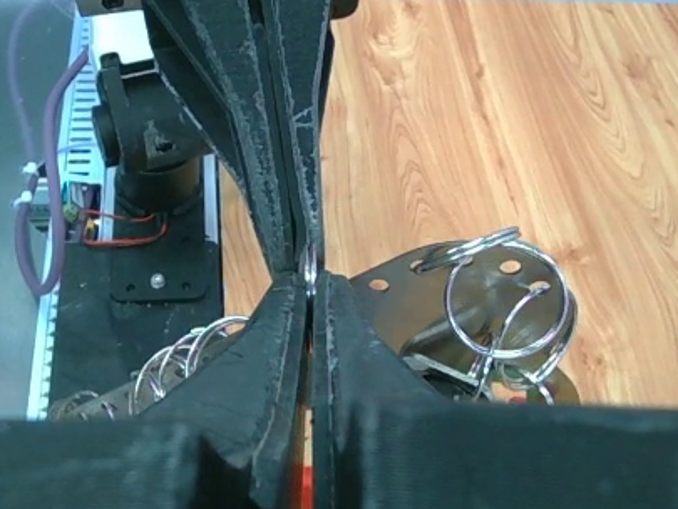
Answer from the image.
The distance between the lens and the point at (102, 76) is 43.0 cm.
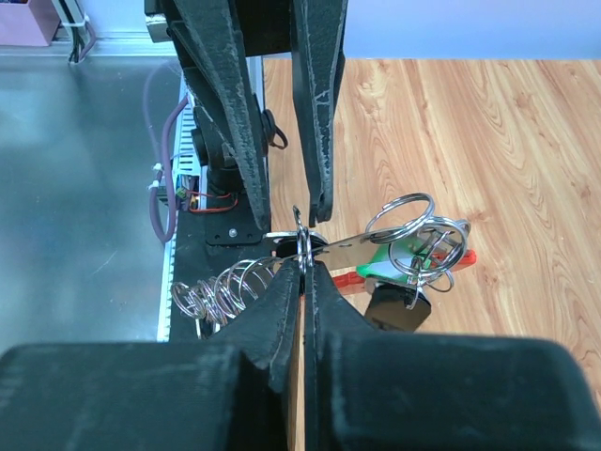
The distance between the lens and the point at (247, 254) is 49.9 cm.
